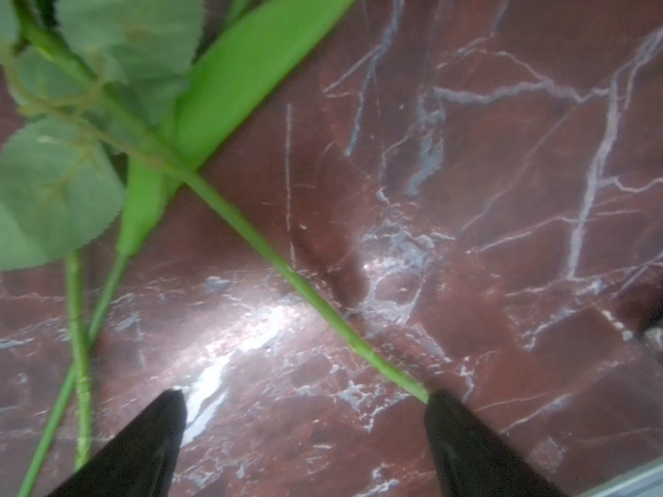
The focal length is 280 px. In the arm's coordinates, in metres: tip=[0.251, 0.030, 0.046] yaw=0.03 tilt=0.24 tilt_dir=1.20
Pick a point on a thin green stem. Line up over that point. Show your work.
Thin green stem: at (77, 334)
Spot straight below the gripper: (298, 338)
Offset right in the picture ≈ -0.094 m
Offset up in the picture ≈ 0.008 m
Picture right, in the arm's axes = (cos(yaw), sin(yaw)) = (cos(0.03), sin(0.03)) = (1.000, 0.030)
Picture up, in the arm's axes = (-sin(yaw), cos(yaw)) = (-0.030, 1.000)
Move = offset right * picture right + offset up * picture up = -0.094 * (1.000, 0.030) + 0.008 * (-0.030, 1.000) = (-0.094, 0.005) m
Target = tip + move = (0.251, 0.030) + (-0.094, 0.005) = (0.157, 0.035) m
Length of the move = sqrt((-0.094)^2 + 0.005^2) = 0.094 m
Lined up to begin with (within 0.02 m)? 0.094 >= 0.02, so no
